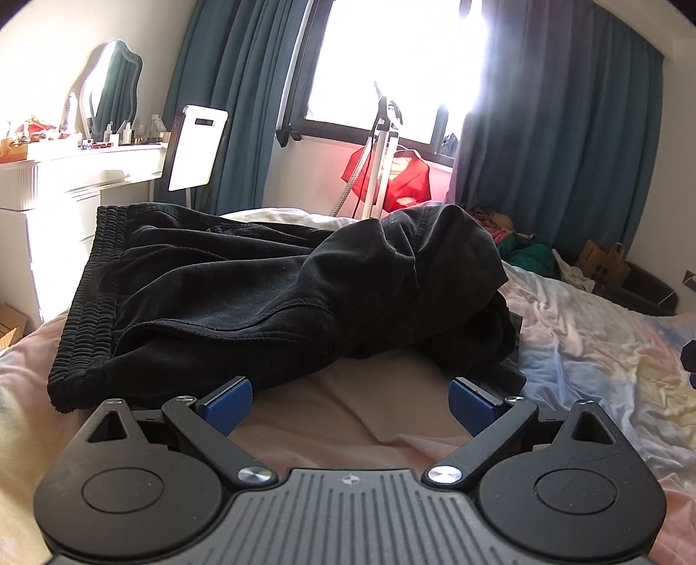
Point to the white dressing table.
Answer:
(65,196)

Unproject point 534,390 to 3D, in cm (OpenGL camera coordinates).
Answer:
(20.9, -9.9, -32.2)

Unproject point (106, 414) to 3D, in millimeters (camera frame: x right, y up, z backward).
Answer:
(-71, -32, -70)

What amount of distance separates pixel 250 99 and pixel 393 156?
35.81 inches

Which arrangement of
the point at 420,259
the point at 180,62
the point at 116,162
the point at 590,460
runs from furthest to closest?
the point at 180,62, the point at 116,162, the point at 420,259, the point at 590,460

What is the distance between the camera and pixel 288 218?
607mm

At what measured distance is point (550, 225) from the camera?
1.61 meters

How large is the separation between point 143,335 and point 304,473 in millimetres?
190

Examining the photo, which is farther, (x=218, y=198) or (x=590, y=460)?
(x=218, y=198)

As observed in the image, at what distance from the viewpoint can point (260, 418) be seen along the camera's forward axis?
8.81 inches

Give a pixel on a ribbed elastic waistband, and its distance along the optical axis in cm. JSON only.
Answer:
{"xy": [91, 304], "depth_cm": 22.4}

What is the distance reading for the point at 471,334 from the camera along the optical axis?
0.32 m

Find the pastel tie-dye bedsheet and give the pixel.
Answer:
[587,348]

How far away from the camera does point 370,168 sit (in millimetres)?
1198

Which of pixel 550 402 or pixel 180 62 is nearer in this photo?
pixel 550 402

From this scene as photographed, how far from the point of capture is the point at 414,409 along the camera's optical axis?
0.27 metres

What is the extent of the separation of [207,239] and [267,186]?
1.56m

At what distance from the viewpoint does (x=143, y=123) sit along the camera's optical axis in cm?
134.1

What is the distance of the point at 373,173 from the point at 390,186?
0.23m

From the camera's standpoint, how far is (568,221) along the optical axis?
1603mm
